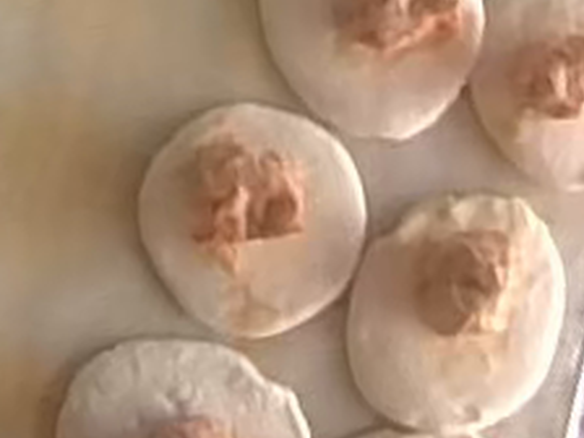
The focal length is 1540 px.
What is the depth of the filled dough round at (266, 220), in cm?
61.0
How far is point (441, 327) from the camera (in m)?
0.60
